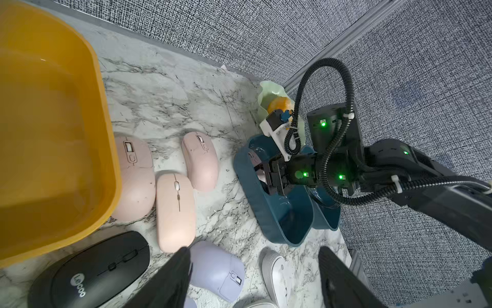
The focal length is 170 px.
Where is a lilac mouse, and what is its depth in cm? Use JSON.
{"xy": [217, 274], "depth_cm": 24.9}
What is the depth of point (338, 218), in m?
0.523
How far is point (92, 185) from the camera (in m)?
0.211
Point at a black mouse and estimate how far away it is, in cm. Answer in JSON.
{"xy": [82, 280], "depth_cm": 16.4}
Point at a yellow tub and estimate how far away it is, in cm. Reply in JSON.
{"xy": [60, 180], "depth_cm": 19.5}
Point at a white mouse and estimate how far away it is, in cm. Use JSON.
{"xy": [277, 272], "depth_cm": 33.6}
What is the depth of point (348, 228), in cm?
69.7
